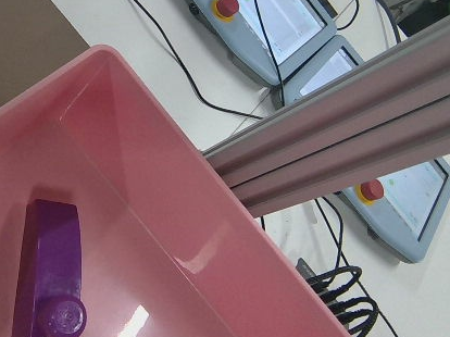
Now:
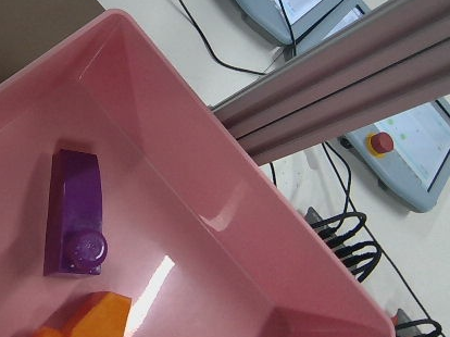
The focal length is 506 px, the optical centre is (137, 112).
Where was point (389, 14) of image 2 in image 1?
[406, 61]
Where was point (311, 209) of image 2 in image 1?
[301, 260]
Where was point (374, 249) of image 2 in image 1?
[369, 306]
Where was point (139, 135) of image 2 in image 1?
[123, 183]
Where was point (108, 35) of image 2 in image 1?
[92, 74]
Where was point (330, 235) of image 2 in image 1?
[322, 289]
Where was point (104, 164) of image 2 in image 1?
[85, 216]
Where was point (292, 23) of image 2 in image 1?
[279, 63]
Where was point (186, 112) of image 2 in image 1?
[177, 160]
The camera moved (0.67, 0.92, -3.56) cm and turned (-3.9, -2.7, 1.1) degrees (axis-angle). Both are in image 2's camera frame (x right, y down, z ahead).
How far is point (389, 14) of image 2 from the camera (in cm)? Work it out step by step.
Match in image 1: (406, 61)
Lens distortion: small
Corrected for the turn = (406, 61) rotated by (3.9, 2.7, -1.1) degrees = (439, 18)
Shift in x = 439 - 389 = 50 px
Pixels from centre = 439 - 137 = 302 px
Depth = (focal length · move right - pixels from centre · move ahead) / shift = (506 · 0.67 - 302 · (-3.56)) / 50 = (339.02 - (-1075.12)) / 50 = 1414.14 / 50 = 28.3 cm
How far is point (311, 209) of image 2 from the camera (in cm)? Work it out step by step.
Match in image 1: (301, 260)
Lens distortion: small
Corrected for the turn = (301, 260) rotated by (3.9, 2.7, -1.1) degrees = (327, 222)
Shift in x = 327 - 311 = 16 px
Pixels from centre = 327 - 137 = 190 px
Depth = (focal length · move right - pixels from centre · move ahead) / shift = (506 · 0.67 - 190 · (-3.56)) / 16 = (339.02 - (-676.4)) / 16 = 1015.42 / 16 = 63.5 cm
